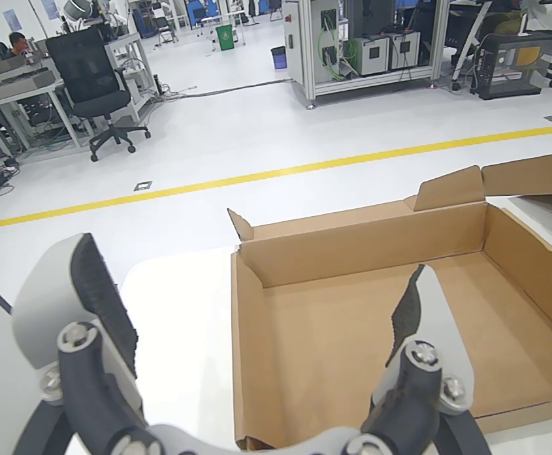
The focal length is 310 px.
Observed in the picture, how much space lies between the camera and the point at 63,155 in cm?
307.8

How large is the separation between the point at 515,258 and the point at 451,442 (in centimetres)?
36.4

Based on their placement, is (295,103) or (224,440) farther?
(295,103)

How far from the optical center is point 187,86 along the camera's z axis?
4.467 metres

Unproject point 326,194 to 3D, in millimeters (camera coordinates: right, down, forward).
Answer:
(303, -193, 1917)

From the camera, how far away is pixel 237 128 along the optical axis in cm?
298.7

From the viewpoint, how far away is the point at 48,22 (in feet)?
11.748

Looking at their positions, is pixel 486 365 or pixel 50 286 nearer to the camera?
pixel 50 286

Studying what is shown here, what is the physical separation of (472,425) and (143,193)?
2.403 metres

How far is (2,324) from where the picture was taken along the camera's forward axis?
0.461m

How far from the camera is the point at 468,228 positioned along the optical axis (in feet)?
1.308

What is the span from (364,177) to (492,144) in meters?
0.885

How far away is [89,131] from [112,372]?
3.890 metres

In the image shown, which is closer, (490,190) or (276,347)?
(276,347)

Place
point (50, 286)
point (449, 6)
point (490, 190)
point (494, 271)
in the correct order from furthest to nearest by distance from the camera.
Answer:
point (449, 6) → point (490, 190) → point (494, 271) → point (50, 286)

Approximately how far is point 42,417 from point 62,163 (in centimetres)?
355.9

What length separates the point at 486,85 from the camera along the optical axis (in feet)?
8.823

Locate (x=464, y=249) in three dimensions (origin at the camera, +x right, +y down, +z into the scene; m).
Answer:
(0.238, 0.027, 0.407)

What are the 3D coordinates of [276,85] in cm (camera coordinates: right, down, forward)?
(0.5, -169.0, 384.7)

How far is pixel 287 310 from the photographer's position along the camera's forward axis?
371mm

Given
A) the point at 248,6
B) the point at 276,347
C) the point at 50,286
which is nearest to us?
the point at 50,286

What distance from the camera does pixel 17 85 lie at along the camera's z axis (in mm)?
2862

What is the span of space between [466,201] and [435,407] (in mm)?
411
